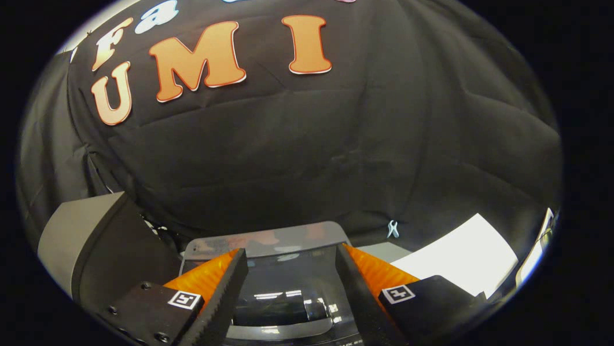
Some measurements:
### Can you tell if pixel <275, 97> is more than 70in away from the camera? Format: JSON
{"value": false}

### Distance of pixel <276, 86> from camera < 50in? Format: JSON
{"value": true}

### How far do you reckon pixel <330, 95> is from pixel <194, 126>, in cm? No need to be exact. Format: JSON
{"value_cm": 58}

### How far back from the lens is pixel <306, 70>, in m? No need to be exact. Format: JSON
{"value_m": 0.65}

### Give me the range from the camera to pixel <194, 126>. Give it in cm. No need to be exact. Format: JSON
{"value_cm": 67}

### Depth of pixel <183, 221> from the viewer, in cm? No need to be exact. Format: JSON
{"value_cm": 99}

